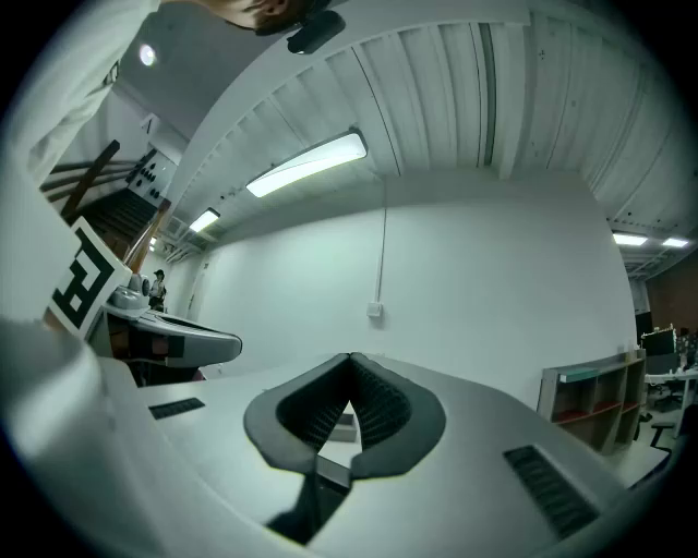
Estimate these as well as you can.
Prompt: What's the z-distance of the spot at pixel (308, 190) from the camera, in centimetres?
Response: 178.8 cm

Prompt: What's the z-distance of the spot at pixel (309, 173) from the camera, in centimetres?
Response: 114.0 cm

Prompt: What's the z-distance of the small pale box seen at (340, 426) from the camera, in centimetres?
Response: 57.1 cm

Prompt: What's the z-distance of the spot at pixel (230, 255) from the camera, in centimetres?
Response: 235.8 cm

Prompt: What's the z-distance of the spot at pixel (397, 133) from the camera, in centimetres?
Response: 105.2 cm

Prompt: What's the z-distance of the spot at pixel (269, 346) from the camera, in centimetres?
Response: 130.0 cm

